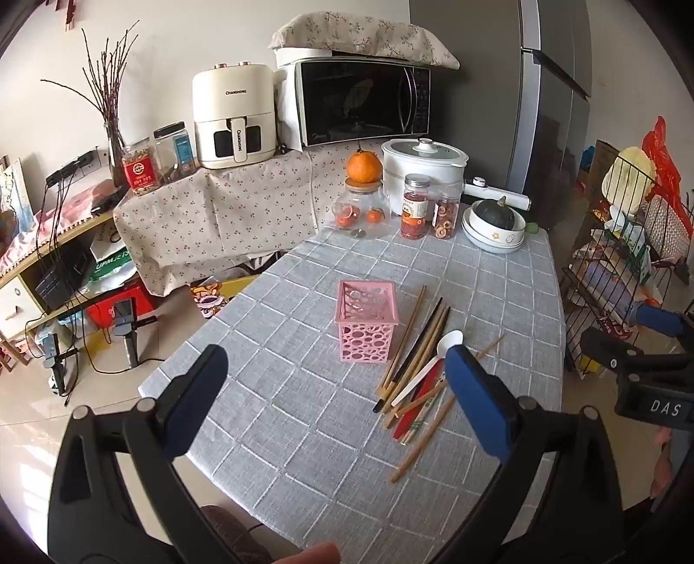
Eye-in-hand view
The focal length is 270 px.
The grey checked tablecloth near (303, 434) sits 292 mm from the camera.
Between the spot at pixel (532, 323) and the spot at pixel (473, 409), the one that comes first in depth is the spot at pixel (473, 409).
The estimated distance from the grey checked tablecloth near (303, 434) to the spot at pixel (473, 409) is 278 mm.
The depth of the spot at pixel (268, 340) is 408 mm.
